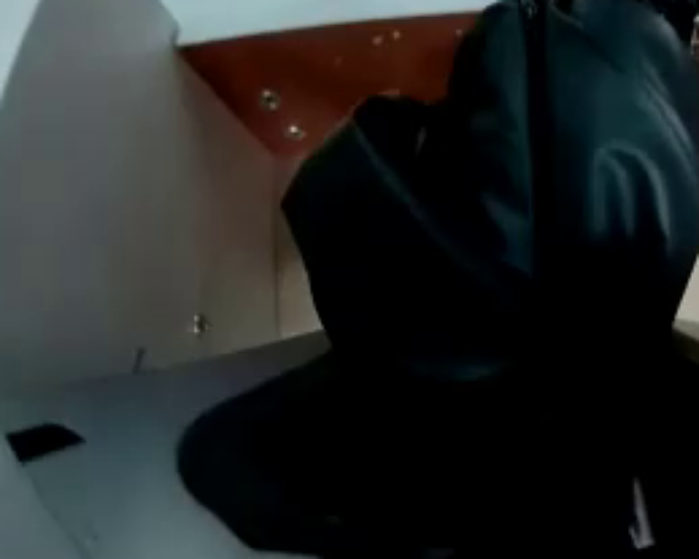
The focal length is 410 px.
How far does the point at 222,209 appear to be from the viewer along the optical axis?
185 millimetres

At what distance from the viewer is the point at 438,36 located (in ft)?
0.449

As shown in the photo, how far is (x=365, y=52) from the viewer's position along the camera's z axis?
0.149m

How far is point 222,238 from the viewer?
0.607 feet

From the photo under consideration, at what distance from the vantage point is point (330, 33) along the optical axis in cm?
14.0

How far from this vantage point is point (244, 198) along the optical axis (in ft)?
0.650
